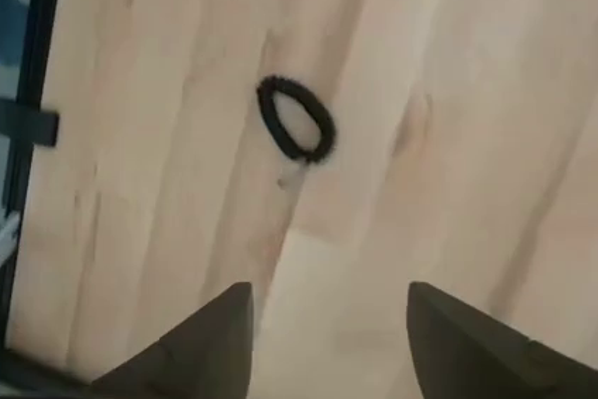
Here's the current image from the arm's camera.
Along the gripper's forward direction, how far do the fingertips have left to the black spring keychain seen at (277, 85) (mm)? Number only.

192

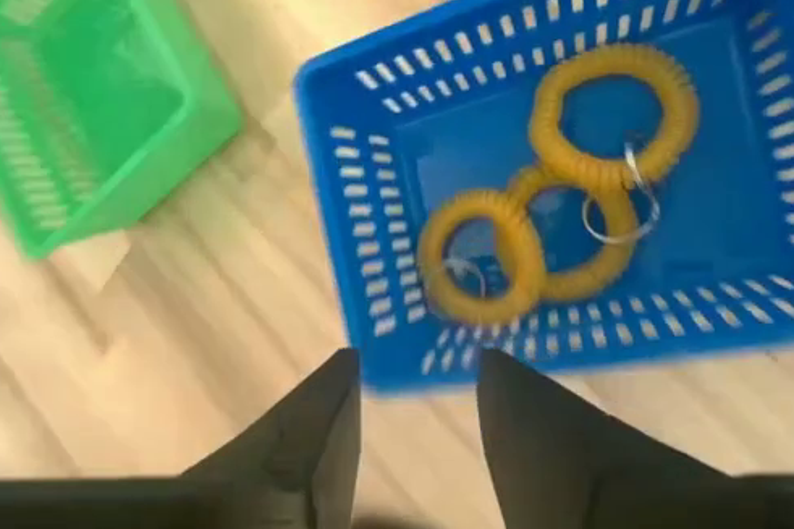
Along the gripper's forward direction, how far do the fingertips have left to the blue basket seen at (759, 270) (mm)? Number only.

67

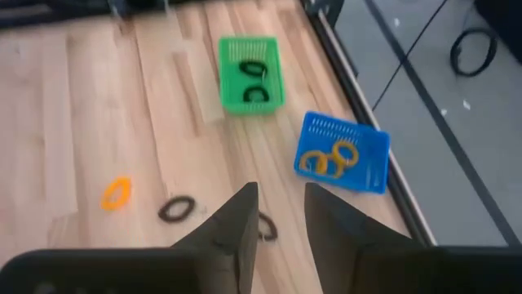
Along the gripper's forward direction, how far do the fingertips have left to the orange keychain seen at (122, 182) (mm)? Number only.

303

